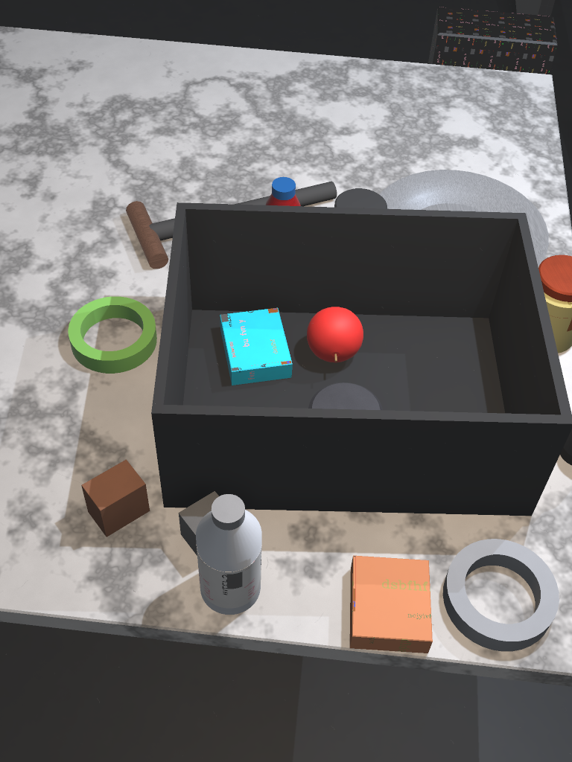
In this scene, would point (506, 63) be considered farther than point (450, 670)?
Yes

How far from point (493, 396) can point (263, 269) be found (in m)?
0.32

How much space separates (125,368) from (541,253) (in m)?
0.57

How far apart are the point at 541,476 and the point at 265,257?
40.9cm

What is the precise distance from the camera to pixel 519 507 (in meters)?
1.01

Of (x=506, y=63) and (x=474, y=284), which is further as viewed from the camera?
(x=506, y=63)

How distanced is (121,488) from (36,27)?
2.54 metres

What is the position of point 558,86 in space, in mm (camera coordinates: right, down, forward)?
(856, -926, 2952)

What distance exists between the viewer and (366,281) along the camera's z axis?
1.15m

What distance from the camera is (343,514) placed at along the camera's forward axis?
101.6cm

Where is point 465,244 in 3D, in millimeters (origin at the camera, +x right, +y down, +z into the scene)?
(211, -161, 1103)

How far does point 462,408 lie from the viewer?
3.638 ft

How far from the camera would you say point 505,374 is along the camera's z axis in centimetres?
111.0

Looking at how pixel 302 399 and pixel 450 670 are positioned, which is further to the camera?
pixel 302 399

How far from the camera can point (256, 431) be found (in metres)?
0.90

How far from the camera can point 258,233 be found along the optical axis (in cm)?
109.1

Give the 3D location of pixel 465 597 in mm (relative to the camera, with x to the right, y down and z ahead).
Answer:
(179, 216, 933)

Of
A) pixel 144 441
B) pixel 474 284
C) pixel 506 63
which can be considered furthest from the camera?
pixel 506 63

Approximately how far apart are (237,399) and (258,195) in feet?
1.22

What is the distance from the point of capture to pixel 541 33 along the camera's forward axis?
2.09 m

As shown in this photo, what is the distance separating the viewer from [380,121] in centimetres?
146.0

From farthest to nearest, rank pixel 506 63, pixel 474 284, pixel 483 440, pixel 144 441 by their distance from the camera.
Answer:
1. pixel 506 63
2. pixel 474 284
3. pixel 144 441
4. pixel 483 440

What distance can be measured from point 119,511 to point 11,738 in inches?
35.15
